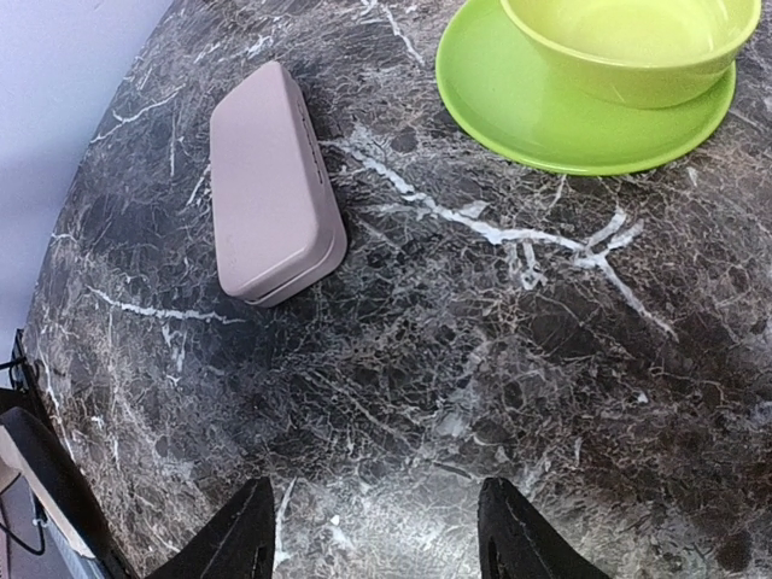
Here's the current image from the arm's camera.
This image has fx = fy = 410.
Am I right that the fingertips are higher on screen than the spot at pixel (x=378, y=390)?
No.

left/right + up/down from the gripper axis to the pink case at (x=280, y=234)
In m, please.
It's 0.047 m left and 0.027 m up in the gripper's frame.

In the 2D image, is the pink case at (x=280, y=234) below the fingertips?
No.

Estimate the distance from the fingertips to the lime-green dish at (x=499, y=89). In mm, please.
I estimate 188 mm.

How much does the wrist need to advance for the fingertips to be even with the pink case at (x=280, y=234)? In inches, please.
5.0 in in the pointing direction.

